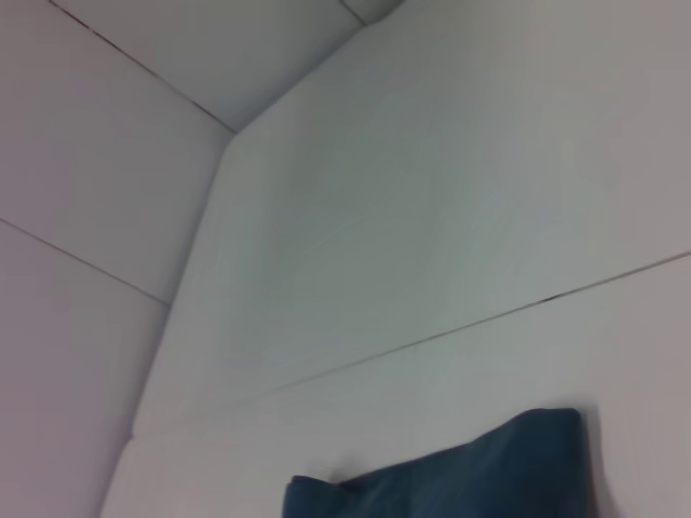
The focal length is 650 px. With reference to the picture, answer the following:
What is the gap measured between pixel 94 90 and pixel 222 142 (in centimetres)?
23.9

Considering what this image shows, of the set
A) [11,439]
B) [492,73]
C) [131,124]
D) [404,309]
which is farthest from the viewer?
[131,124]

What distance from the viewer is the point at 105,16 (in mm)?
1065

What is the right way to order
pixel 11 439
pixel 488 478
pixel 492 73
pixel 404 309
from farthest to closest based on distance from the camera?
pixel 11 439 > pixel 492 73 > pixel 404 309 > pixel 488 478

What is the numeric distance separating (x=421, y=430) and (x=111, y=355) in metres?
0.626

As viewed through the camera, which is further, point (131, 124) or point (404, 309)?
point (131, 124)

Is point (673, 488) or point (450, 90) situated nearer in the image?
point (673, 488)

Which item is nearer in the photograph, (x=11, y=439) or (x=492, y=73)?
(x=492, y=73)

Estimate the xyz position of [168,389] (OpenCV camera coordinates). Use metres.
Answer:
(-0.253, 0.176, 0.906)

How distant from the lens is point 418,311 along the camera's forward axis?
0.574 m

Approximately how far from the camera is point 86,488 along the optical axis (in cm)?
89.7

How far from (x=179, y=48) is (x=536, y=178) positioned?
76.2cm

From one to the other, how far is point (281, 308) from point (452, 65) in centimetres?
34.0

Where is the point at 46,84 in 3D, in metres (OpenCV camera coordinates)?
(-0.476, -0.276, 1.029)

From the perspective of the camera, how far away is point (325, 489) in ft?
1.725

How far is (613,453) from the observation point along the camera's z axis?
1.239 ft

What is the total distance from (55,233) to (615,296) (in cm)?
82.0

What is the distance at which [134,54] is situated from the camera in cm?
112.4

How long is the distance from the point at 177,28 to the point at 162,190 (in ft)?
0.863

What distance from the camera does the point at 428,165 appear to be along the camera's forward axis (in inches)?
26.66

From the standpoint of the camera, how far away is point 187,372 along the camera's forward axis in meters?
0.886

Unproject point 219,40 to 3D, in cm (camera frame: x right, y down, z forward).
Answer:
(-21.5, -35.9, 106.7)

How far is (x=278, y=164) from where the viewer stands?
99.0 cm
